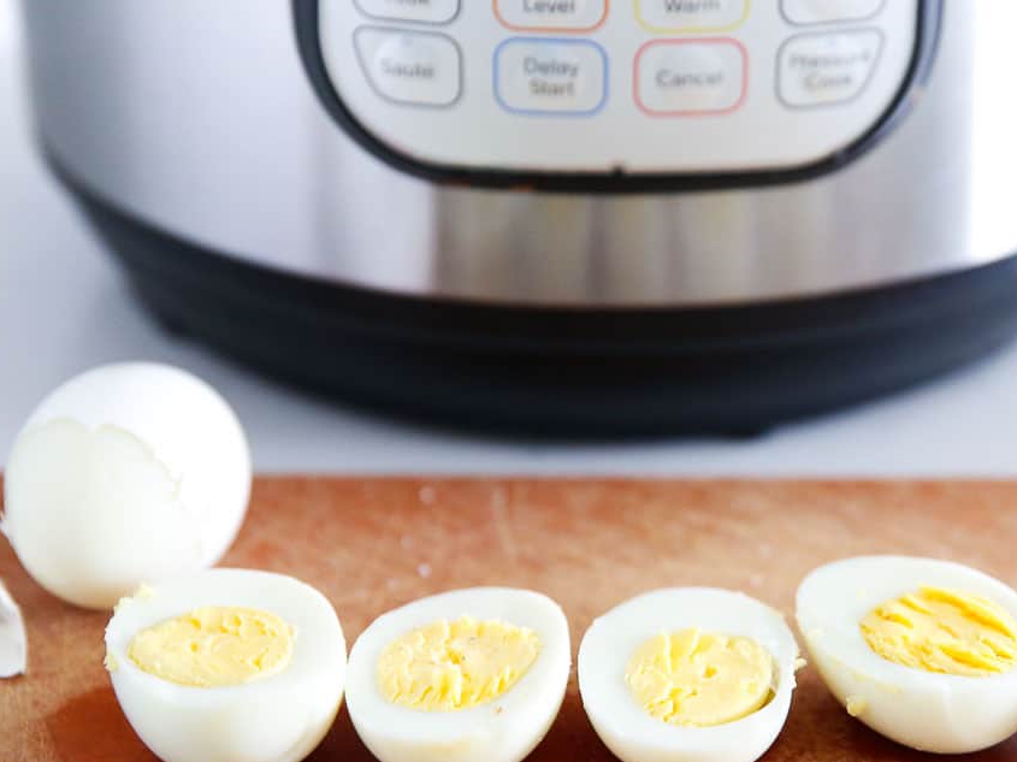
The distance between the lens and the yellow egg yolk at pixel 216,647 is 50.5 cm.
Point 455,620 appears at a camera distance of 51.7 cm.
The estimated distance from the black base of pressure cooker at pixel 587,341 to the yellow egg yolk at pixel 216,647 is 11.9 cm.
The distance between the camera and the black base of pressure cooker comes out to 57.1 cm.
